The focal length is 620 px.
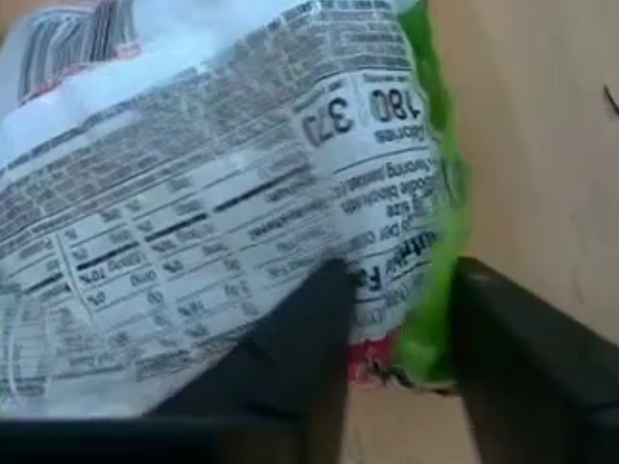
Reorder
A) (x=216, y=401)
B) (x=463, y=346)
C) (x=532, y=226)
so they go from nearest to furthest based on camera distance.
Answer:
(x=216, y=401) < (x=463, y=346) < (x=532, y=226)

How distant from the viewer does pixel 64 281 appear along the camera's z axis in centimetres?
13.1

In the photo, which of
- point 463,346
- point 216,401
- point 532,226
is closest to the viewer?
point 216,401

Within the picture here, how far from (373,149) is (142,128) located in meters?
0.045

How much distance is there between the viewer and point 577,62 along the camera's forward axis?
0.381ft

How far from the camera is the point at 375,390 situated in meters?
0.133

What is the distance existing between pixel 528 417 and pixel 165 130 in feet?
0.263

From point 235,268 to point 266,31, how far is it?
0.140 feet

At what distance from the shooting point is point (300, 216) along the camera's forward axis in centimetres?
10.8

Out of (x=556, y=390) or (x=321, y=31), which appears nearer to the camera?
(x=556, y=390)

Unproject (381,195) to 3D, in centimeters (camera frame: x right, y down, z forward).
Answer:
(1.2, -0.6, 10.3)

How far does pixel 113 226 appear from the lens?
12.4cm

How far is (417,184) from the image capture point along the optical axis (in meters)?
0.104

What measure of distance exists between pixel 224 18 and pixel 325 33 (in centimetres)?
2.0

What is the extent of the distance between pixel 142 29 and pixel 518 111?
7.6 cm

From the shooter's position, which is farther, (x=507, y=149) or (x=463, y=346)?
(x=507, y=149)

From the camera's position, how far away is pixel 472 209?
0.125 m

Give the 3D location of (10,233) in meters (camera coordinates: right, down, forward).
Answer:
(-0.064, 0.000, 0.138)

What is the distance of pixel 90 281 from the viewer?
0.127m

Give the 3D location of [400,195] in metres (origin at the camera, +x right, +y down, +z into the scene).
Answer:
(0.015, -0.006, 0.103)

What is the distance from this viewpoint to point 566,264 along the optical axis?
11.4 cm

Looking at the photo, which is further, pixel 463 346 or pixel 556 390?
pixel 463 346

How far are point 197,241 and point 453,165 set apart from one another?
1.93 inches
